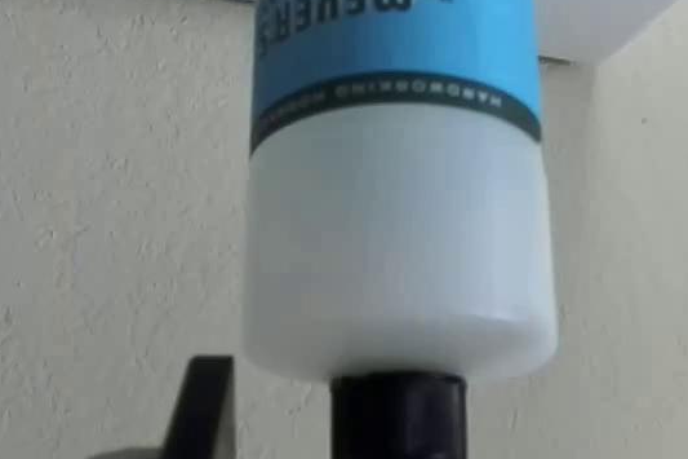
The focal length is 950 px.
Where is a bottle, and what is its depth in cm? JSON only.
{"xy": [400, 310], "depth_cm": 16.8}
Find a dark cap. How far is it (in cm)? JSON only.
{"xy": [395, 410], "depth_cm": 17.5}
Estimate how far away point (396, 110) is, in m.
0.176
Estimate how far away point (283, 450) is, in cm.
33.8
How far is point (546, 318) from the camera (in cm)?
17.9
